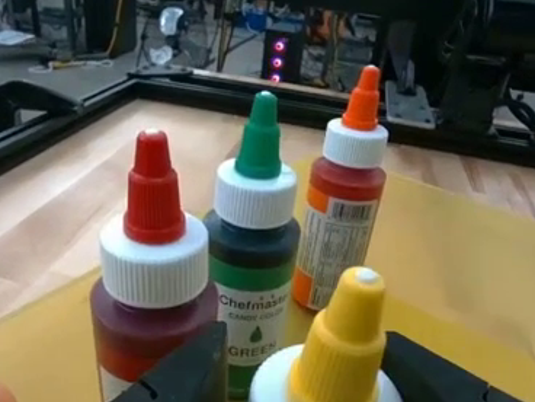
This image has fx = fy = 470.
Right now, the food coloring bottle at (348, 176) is 0.11 m from the gripper tips.
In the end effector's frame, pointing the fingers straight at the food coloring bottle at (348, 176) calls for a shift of 0.03 m to the right and 0.02 m up.
